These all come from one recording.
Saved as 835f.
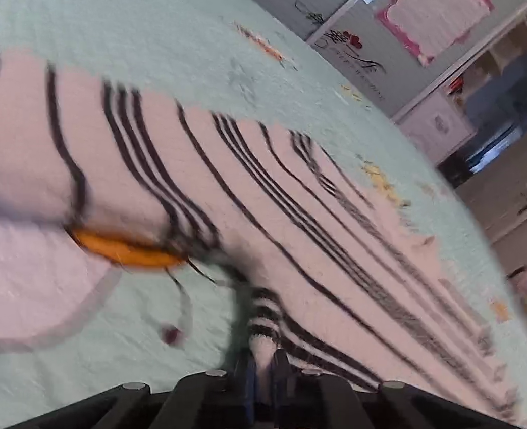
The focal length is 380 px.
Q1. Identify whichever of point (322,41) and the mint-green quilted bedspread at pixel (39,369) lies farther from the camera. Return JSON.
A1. {"answer": "point (322,41)"}

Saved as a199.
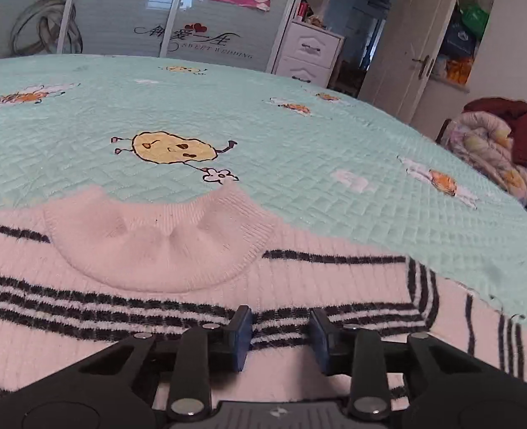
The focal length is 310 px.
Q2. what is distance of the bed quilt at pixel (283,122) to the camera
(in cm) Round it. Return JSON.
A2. {"answer_cm": 50}

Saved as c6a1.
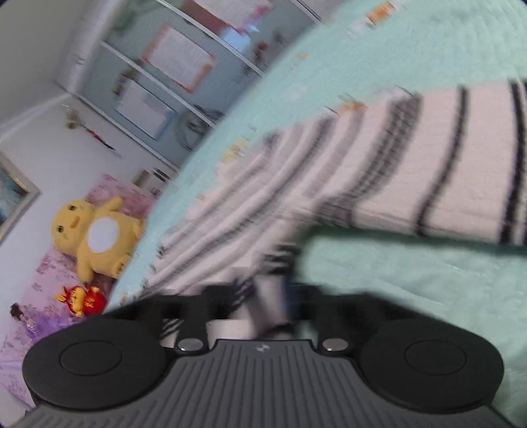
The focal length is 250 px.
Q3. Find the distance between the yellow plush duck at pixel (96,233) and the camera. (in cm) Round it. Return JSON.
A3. {"answer_cm": 116}

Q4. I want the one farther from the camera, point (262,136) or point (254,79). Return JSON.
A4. {"answer": "point (254,79)"}

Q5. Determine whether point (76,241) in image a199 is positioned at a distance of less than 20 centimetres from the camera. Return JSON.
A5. {"answer": true}

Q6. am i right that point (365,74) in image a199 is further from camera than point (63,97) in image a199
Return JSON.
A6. {"answer": true}

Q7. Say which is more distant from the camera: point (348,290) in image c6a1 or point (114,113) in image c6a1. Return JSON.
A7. {"answer": "point (114,113) in image c6a1"}

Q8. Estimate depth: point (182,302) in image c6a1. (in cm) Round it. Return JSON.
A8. {"answer_cm": 8}

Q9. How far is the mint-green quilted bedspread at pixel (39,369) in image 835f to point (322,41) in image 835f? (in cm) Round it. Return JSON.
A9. {"answer_cm": 217}

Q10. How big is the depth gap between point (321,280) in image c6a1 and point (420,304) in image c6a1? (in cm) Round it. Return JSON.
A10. {"answer_cm": 5}

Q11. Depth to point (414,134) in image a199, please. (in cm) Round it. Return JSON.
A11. {"answer_cm": 84}

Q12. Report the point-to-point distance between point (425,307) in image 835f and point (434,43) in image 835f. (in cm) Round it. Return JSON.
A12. {"answer_cm": 206}

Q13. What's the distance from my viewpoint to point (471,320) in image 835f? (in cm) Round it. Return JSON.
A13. {"answer_cm": 41}

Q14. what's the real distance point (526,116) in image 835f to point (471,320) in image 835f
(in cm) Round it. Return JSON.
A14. {"answer_cm": 345}

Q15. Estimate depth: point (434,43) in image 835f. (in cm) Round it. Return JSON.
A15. {"answer_cm": 186}

